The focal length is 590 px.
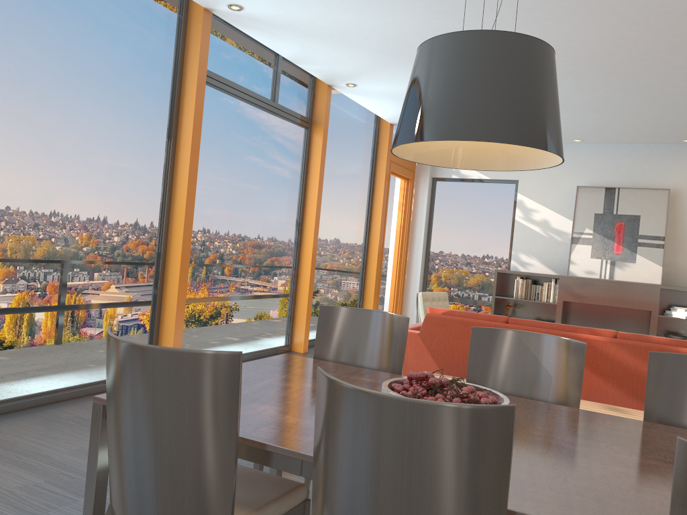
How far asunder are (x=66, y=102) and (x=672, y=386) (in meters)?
3.95

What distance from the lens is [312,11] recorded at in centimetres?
480

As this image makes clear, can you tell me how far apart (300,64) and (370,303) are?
3758 millimetres

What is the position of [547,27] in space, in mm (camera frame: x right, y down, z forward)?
(1615, -1776, 4704)

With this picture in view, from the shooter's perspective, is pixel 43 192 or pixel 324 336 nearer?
pixel 324 336

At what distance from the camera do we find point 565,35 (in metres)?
4.83

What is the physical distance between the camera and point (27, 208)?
12.8 ft

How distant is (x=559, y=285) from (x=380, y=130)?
133 inches

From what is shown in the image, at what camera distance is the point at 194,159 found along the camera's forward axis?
5.00 meters

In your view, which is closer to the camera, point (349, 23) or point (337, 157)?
point (349, 23)

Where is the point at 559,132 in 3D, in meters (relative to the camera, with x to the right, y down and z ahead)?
(0.67, -0.37, 1.84)

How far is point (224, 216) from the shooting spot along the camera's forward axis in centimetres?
573

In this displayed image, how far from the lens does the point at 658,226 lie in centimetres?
818

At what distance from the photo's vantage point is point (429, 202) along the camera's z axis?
9.89 m

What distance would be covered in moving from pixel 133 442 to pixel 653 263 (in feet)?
26.6

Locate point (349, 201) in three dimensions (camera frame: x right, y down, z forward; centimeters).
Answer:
(8, -69, 813)

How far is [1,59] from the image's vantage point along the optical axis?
12.0 ft

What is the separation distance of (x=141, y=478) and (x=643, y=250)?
26.6 feet

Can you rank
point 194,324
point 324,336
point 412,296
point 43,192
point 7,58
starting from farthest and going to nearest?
point 412,296 → point 194,324 → point 43,192 → point 7,58 → point 324,336

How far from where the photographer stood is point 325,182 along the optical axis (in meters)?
7.47

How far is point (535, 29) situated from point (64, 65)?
11.6 feet

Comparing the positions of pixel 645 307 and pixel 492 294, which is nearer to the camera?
pixel 645 307

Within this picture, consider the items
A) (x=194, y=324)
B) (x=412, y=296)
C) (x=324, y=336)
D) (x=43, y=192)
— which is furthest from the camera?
(x=412, y=296)
